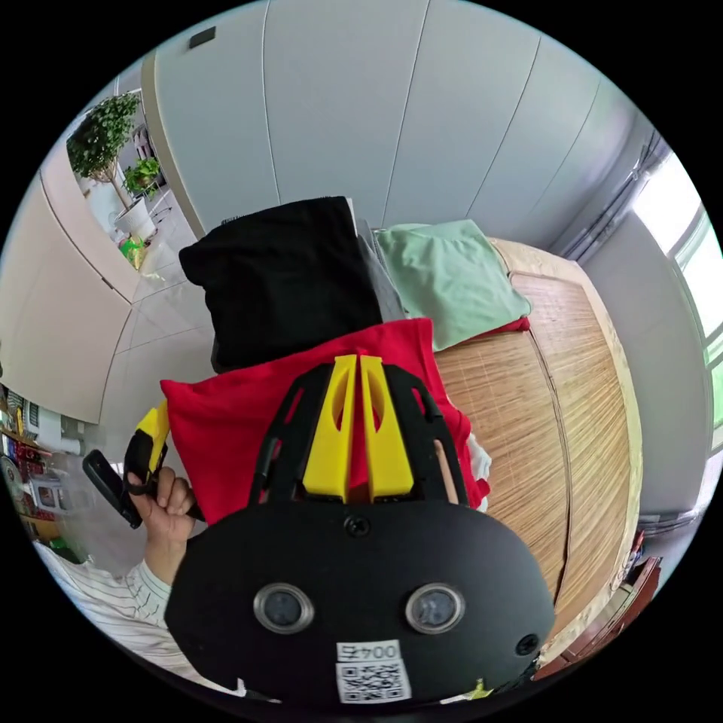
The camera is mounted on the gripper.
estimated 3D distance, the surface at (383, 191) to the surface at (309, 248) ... 91 cm
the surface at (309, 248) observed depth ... 29 cm
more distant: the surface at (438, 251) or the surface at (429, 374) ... The surface at (438, 251)
